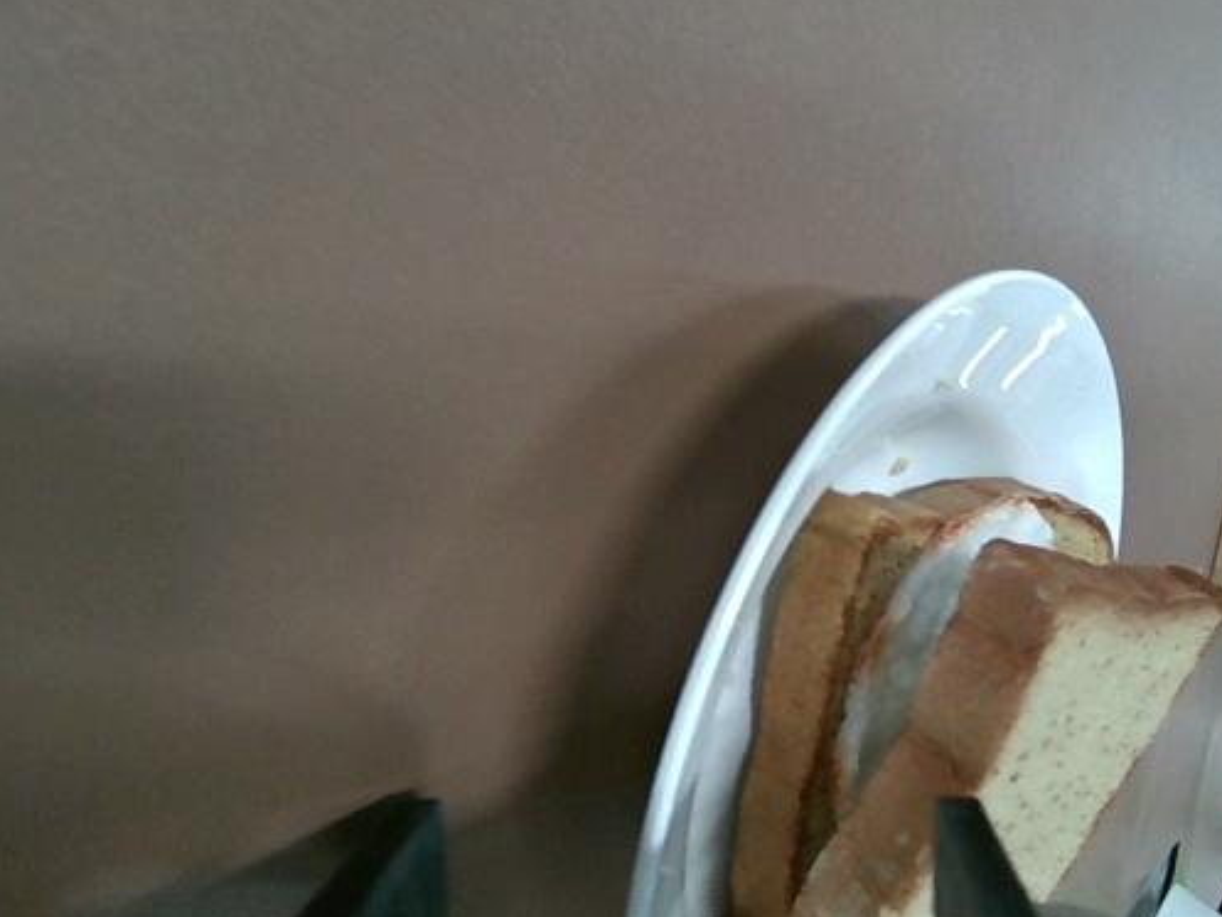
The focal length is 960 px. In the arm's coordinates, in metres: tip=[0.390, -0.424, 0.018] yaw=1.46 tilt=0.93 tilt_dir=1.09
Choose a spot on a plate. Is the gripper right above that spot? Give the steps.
Plate: pixel (992, 382)
Where the gripper would land: (615, 783)
Offset right in the image ≈ 0.105 m
Offset up in the image ≈ 0.055 m
Image right, in the arm's axes = (cos(yaw), sin(yaw)) = (cos(1.46), sin(1.46)) = (0.111, 0.994)
Image up, in the arm's axes = (-sin(yaw), cos(yaw)) = (-0.994, 0.111)
Move = offset right × image right + offset up × image up = 0.105 × (0.111, 0.994) + 0.055 × (-0.994, 0.111) = (-0.043, 0.110) m
Goal = tip + move = (0.390, -0.424) + (-0.043, 0.110) = (0.347, -0.314) m
Length of the move = √((-0.043)² + 0.110²) = 0.118 m
Lined up (within 0.02 m)? 0.118 ≥ 0.02, so no
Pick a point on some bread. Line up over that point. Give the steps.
Bread: pixel (1063, 665)
Where the gripper would land: (615, 783)
Offset right in the image ≈ 0.050 m
Offset up in the image ≈ 0.025 m
Image right, in the arm's axes = (cos(yaw), sin(yaw)) = (cos(1.46), sin(1.46)) = (0.111, 0.994)
Image up, in the arm's axes = (-sin(yaw), cos(yaw)) = (-0.994, 0.111)
Move = offset right × image right + offset up × image up = 0.050 × (0.111, 0.994) + 0.025 × (-0.994, 0.111) = (-0.019, 0.052) m
Goal = tip + move = (0.390, -0.424) + (-0.019, 0.052) = (0.371, -0.372) m
Length of the move = √((-0.019)² + 0.052²) = 0.055 m
Lined up before moving (within 0.02 m)? 0.055 ≥ 0.02, so no
